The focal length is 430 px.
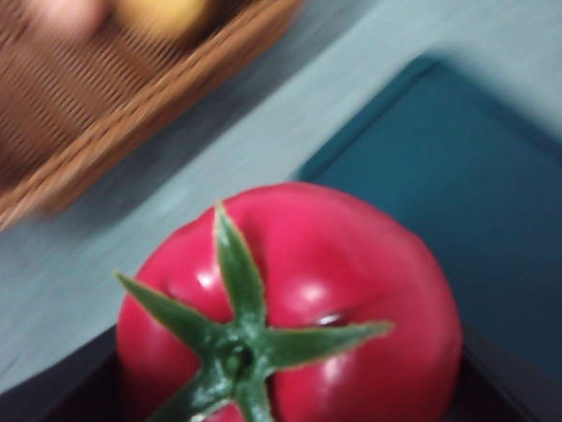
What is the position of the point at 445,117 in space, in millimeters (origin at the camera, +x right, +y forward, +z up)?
(113, 292, 64)

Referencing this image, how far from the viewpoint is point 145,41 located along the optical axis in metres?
0.32

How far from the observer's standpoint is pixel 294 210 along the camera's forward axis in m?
0.09

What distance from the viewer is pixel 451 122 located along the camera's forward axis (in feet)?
0.95

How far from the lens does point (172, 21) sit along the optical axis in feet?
0.94

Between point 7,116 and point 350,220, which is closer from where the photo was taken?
point 350,220

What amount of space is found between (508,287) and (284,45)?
0.747 ft

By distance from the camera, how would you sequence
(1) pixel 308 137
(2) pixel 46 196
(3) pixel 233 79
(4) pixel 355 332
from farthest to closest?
(3) pixel 233 79 → (1) pixel 308 137 → (2) pixel 46 196 → (4) pixel 355 332

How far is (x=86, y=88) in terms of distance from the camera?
313mm

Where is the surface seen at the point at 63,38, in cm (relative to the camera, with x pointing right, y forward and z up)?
(-16.4, 32.4, 13.0)

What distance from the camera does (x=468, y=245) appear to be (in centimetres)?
26.1

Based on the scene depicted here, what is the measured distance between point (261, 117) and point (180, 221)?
9.4cm

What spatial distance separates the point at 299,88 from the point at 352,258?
0.25 m

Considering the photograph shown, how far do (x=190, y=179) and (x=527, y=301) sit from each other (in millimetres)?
223

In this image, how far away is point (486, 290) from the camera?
25.1 cm

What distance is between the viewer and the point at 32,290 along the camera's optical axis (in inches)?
10.80

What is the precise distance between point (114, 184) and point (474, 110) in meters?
0.25

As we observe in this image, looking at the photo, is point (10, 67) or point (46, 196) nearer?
point (46, 196)

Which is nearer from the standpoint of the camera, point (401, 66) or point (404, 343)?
point (404, 343)

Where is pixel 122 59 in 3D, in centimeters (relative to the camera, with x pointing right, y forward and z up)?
(-11.6, 31.7, 11.2)

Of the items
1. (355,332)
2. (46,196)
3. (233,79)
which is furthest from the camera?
(233,79)

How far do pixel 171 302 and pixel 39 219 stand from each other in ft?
0.83

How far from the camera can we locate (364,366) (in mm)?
74
